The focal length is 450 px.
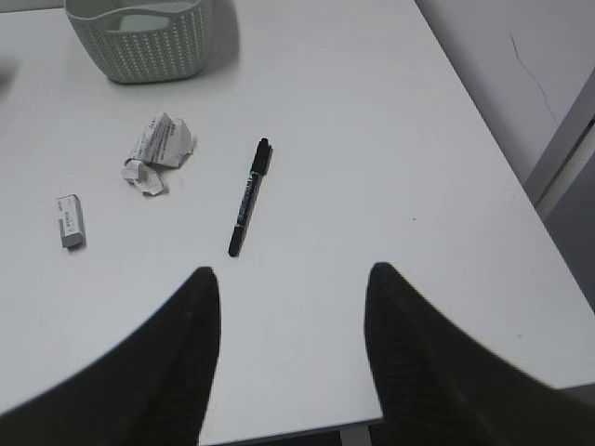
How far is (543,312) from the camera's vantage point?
0.351 meters

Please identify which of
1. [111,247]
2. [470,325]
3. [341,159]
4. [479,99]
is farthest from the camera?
[479,99]

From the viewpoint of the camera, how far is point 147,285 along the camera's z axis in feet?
1.207

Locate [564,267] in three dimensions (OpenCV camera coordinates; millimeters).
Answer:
(216, 50, 375)

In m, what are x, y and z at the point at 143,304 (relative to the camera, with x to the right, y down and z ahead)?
(-0.122, 0.077, 0.358)

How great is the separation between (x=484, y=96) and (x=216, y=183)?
32.7 centimetres

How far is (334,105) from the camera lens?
0.500 metres

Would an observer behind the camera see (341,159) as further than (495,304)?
Yes

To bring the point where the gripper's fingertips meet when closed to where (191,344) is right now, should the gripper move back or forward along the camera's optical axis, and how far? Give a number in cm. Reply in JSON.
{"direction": "back", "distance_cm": 3.0}

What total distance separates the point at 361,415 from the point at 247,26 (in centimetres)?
48.4

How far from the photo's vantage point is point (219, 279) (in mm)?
370

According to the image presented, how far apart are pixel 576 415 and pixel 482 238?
0.354m

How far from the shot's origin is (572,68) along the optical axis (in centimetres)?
40.0

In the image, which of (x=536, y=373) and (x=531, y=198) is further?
(x=531, y=198)

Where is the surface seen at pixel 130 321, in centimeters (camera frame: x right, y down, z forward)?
(-12.9, 8.8, 35.0)

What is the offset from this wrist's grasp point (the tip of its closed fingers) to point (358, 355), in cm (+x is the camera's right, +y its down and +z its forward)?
(4.4, 8.3, 21.0)

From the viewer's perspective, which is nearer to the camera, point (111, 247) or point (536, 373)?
point (536, 373)

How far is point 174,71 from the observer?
0.513m

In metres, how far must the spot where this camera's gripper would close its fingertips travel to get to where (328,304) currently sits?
0.241

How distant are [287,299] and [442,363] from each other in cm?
28.9

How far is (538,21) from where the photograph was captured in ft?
1.421

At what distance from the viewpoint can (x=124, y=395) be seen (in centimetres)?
6.6

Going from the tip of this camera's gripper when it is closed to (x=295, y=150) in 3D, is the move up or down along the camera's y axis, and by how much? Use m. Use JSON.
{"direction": "up", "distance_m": 0.080}

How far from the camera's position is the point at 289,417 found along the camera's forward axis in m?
0.307

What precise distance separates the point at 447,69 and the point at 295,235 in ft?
0.960

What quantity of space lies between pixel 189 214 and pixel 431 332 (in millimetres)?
349

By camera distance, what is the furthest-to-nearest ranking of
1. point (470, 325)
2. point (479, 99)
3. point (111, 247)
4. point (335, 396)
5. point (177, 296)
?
point (479, 99) > point (111, 247) > point (470, 325) > point (335, 396) > point (177, 296)
